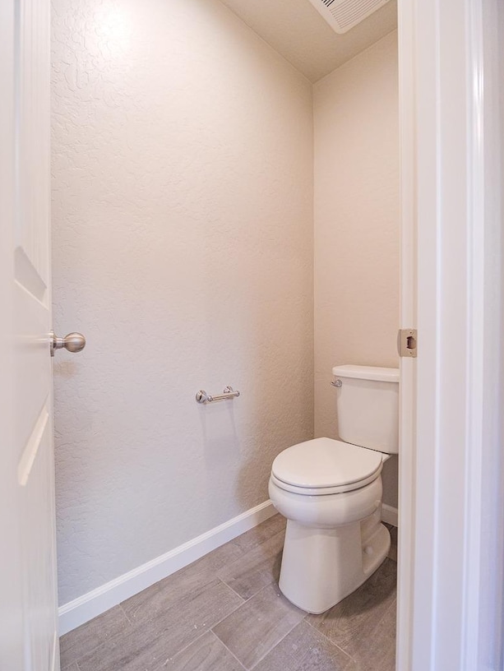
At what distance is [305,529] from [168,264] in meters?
1.15

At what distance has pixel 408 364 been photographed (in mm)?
640

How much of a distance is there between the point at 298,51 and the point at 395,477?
2.33 meters

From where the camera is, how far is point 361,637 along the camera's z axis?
0.97 meters

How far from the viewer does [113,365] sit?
110cm

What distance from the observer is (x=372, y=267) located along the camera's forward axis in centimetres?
165

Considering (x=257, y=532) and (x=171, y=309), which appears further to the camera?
(x=257, y=532)

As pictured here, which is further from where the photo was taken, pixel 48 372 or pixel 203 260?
pixel 203 260

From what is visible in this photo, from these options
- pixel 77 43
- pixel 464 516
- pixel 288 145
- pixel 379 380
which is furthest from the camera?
pixel 288 145

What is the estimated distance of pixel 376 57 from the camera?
1.61 meters

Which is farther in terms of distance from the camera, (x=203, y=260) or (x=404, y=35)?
(x=203, y=260)

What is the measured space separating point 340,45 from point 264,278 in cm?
130

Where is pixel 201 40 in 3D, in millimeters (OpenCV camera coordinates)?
(-220, -1272, 1325)

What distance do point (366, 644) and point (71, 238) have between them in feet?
5.31

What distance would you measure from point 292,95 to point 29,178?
183 centimetres

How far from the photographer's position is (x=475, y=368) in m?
0.59

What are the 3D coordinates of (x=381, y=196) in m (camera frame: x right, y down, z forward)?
(0.68, -0.73, 1.61)

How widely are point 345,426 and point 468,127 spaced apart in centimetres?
126

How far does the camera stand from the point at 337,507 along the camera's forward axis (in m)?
1.03

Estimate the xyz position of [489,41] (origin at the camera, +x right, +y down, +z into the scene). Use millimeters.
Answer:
(501, -619, 647)

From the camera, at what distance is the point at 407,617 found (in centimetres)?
64

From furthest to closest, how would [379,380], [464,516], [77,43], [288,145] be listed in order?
[288,145] > [379,380] > [77,43] > [464,516]

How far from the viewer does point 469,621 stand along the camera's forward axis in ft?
1.92
